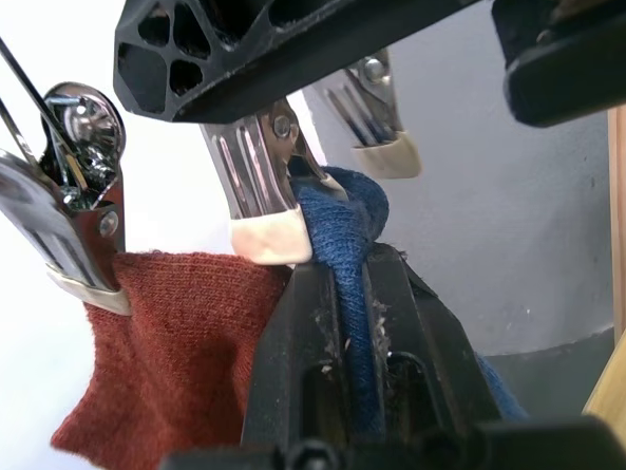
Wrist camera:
* **distance between the point at (244, 345) and the metal clip @ (262, 189):** 39 mm
* **range to the rust red sock @ (157, 354):** 113 mm
* **nearer of the point at (175, 59) and the point at (244, 345):** the point at (175, 59)
* **est. distance the rust red sock @ (157, 354) to the point at (542, 45):** 109 mm
* **distance camera to the metal clip @ (262, 189):** 97 mm
* **distance from camera to the point at (197, 96):** 71 mm
